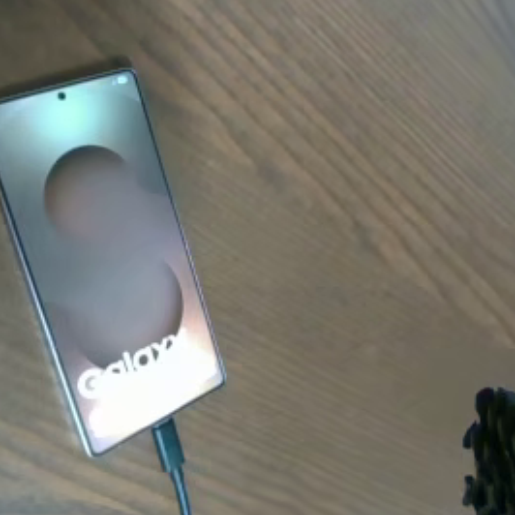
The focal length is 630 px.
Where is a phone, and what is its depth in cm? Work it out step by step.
Location: (66, 136)
Endpoints: (51, 85), (153, 422)
Apparent size = sqrt((153 - 51)^2 + (422 - 85)^2) = 352 px
Actual size: about 16.0 cm
Distance from the camera = focal length * actual size / apparent size = 630 * 16.0 / 352 = 28.6 cm
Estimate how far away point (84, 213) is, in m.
0.277
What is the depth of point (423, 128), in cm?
41.8
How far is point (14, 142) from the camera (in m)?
0.262
